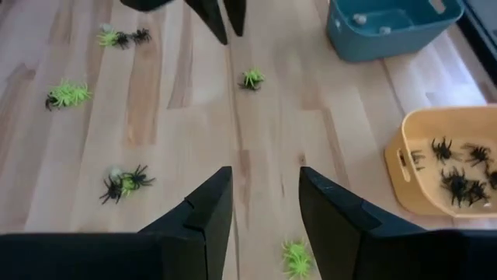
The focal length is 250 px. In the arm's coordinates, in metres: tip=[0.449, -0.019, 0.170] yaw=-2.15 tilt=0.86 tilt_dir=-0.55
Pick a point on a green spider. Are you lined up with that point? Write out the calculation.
Green spider: pixel (254, 77)
Going straight down, the gripper lands at: (264, 236)
Error right in the picture ≈ -0.007 m
Error up in the picture ≈ 0.196 m
Picture right, in the arm's axes = (cos(yaw), sin(yaw)) = (cos(-2.15), sin(-2.15)) = (-0.547, -0.837)
Picture up, in the arm's axes = (-sin(yaw), cos(yaw)) = (0.837, -0.547)
Move = error right · picture right + error up · picture up = -0.007 · (-0.547, -0.837) + 0.196 · (0.837, -0.547) = (0.168, -0.101) m
New position = tip + move = (0.449, -0.019) + (0.168, -0.101) = (0.617, -0.120) m
Length of the move = √(0.168² + (-0.101)²) = 0.196 m
Lined up (within 0.02 m)? 0.196 ≥ 0.02, so no
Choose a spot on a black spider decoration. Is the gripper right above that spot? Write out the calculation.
Black spider decoration: pixel (444, 154)
Going straight down, the gripper lands at: (264, 236)
Error right in the picture ≈ 0.209 m
Error up in the picture ≈ 0.086 m
Picture right, in the arm's axes = (cos(yaw), sin(yaw)) = (cos(-2.15), sin(-2.15)) = (-0.547, -0.837)
Picture up, in the arm's axes = (-sin(yaw), cos(yaw)) = (0.837, -0.547)
Move = error right · picture right + error up · picture up = 0.209 · (-0.547, -0.837) + 0.086 · (0.837, -0.547) = (-0.042, -0.222) m
New position = tip + move = (0.449, -0.019) + (-0.042, -0.222) = (0.407, -0.241) m
Length of the move = √((-0.042)² + (-0.222)²) = 0.226 m
Lined up (within 0.02 m)? 0.226 ≥ 0.02, so no
